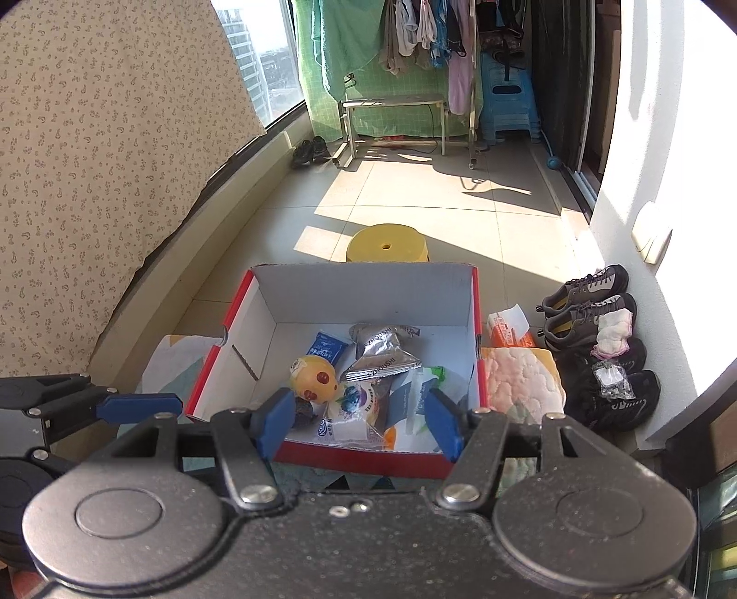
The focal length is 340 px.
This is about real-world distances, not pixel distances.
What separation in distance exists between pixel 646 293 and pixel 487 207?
82.0 centimetres

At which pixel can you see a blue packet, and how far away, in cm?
(328, 344), 43.7 cm

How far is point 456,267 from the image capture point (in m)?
0.364

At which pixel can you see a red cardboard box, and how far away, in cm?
[477, 323], 31.7 cm

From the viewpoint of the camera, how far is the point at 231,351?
0.372m

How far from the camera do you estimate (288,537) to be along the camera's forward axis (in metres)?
0.045

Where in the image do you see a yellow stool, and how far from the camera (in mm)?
(389,244), 875 mm

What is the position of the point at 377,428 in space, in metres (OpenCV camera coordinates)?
(0.017, 0.115, 0.337)

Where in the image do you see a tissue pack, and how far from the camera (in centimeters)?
(507, 330), 78.5 centimeters

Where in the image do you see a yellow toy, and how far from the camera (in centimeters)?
[316,379], 32.9 centimeters

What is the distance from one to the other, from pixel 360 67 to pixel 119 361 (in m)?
1.567

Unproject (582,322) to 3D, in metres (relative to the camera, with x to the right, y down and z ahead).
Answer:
(0.534, 0.018, 0.706)

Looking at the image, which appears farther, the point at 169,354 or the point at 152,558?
the point at 169,354

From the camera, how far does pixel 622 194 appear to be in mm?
687

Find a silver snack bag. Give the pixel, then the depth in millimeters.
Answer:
(380,353), 383 millimeters

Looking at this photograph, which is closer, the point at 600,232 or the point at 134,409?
the point at 134,409

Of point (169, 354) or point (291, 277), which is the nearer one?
point (291, 277)

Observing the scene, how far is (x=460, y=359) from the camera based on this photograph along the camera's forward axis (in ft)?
1.347

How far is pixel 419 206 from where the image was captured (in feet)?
4.434

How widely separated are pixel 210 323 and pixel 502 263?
3.257 feet

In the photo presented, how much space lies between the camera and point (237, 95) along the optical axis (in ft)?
3.407

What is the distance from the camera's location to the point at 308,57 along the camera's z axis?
152.3cm

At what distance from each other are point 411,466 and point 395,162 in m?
1.672
